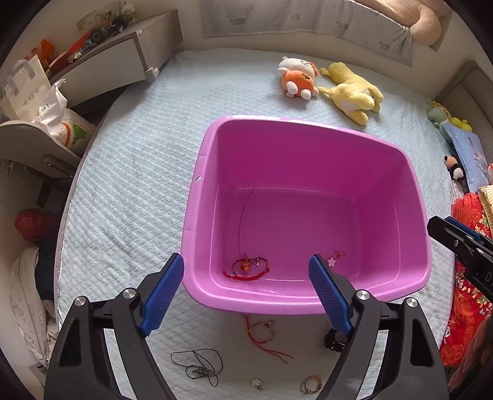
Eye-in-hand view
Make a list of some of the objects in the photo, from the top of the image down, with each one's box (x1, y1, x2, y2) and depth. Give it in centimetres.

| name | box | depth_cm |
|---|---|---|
| orange white plush toy | [277, 57, 319, 100] | 47.3 |
| yellow plush toy | [318, 62, 383, 126] | 45.3 |
| pink plastic bin | [181, 116, 431, 315] | 41.0 |
| red bracelet | [223, 256, 270, 281] | 35.5 |
| red bracelet | [242, 314, 294, 364] | 29.8 |

